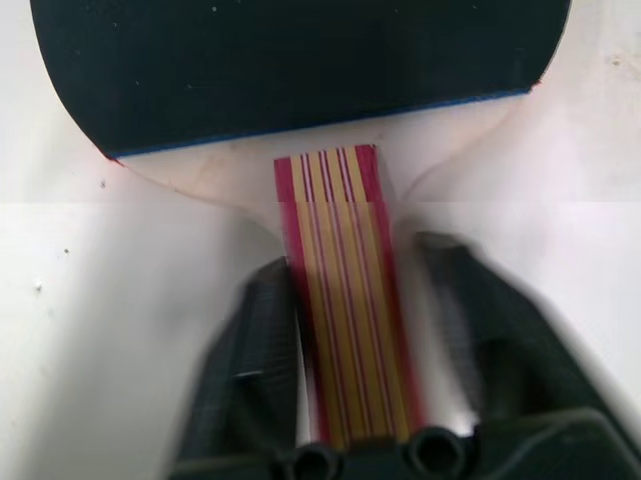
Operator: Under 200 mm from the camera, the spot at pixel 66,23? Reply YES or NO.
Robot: YES
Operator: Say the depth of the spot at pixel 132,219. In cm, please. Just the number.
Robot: 11.5
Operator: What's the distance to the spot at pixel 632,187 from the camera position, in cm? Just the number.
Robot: 11.0
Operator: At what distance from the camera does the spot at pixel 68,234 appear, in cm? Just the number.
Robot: 11.6
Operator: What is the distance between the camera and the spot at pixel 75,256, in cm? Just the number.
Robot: 11.5
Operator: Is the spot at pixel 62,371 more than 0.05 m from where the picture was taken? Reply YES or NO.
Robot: YES
